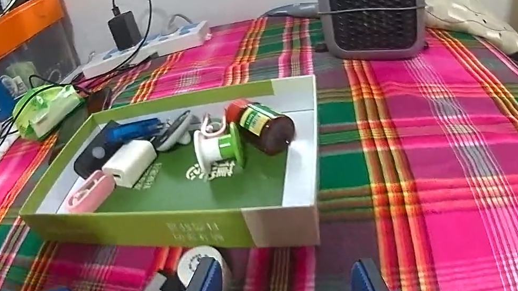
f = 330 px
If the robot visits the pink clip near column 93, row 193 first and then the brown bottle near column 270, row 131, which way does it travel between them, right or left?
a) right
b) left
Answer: a)
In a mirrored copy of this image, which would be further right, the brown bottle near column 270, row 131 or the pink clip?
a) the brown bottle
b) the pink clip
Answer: b)
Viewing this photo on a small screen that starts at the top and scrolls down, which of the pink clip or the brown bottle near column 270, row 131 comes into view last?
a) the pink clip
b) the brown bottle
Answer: a)
